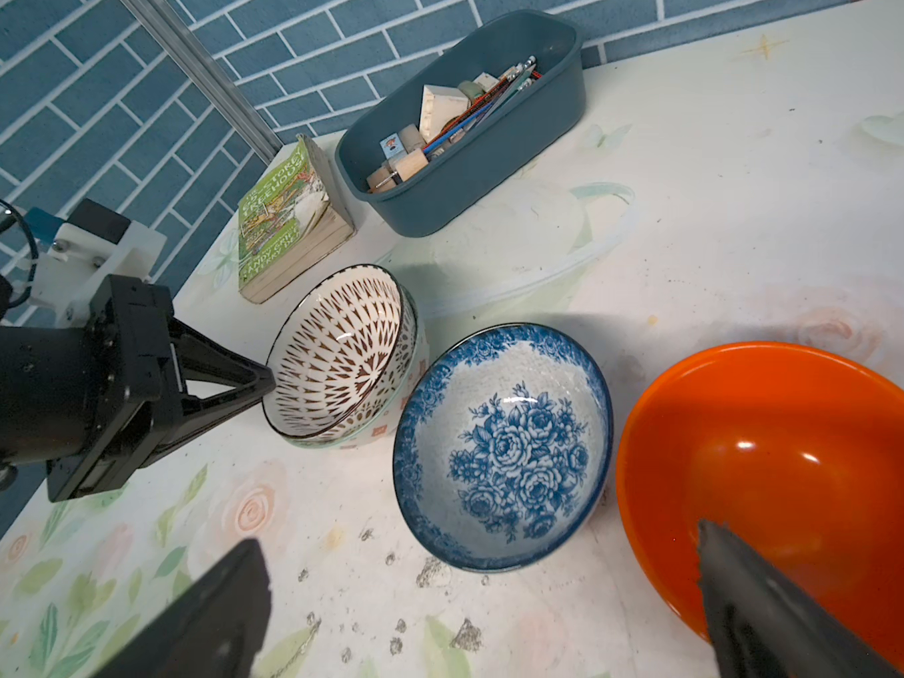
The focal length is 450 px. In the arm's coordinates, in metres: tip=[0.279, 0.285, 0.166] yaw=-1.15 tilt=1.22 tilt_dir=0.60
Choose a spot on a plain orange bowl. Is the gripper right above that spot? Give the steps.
Plain orange bowl: at (771, 440)
Spot straight below the gripper: (622, 641)
Error right in the image ≈ 0.084 m
Error up in the image ≈ 0.064 m
Image right, in the arm's axes = (cos(yaw), sin(yaw)) = (cos(-1.15), sin(-1.15)) = (0.408, -0.913)
Image up, in the arm's axes = (-sin(yaw), cos(yaw)) = (0.913, 0.408)
Move = error right * image right + error up * image up = 0.084 * (0.408, -0.913) + 0.064 * (0.913, 0.408) = (0.093, -0.051) m
Target = tip + move = (0.279, 0.285) + (0.093, -0.051) = (0.372, 0.234) m
Distance to move = sqrt(0.093^2 + (-0.051)^2) = 0.106 m
Lined up (within 0.02 m)? 0.106 >= 0.02, so no
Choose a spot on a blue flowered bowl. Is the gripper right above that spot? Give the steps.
Blue flowered bowl: at (504, 432)
Spot straight below the gripper: (622, 641)
Error right in the image ≈ -0.047 m
Error up in the image ≈ 0.095 m
Image right, in the arm's axes = (cos(yaw), sin(yaw)) = (cos(-1.15), sin(-1.15)) = (0.408, -0.913)
Image up, in the arm's axes = (-sin(yaw), cos(yaw)) = (0.913, 0.408)
Move = error right * image right + error up * image up = -0.047 * (0.408, -0.913) + 0.095 * (0.913, 0.408) = (0.068, 0.082) m
Target = tip + move = (0.279, 0.285) + (0.068, 0.082) = (0.347, 0.367) m
Distance to move = sqrt(0.068^2 + 0.082^2) = 0.107 m
Lined up (within 0.02 m)? 0.107 >= 0.02, so no
